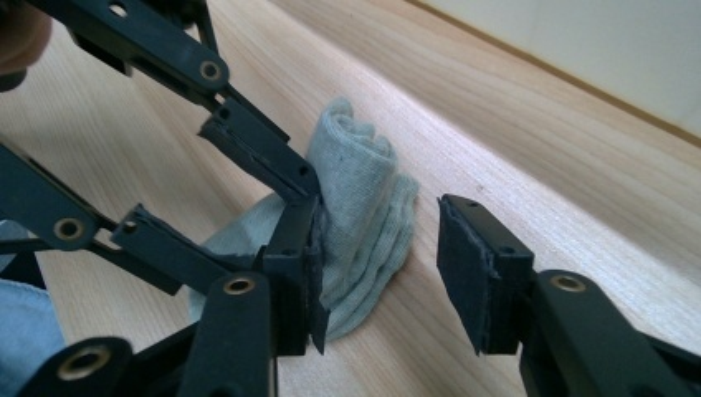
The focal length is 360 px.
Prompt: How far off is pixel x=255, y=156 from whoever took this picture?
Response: 99 millimeters

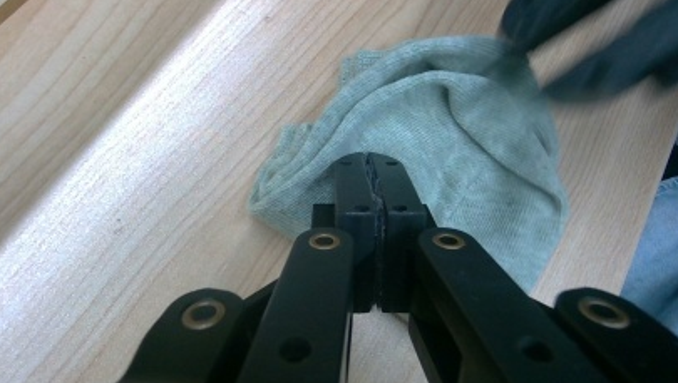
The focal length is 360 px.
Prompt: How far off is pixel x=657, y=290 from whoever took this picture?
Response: 215 millimeters

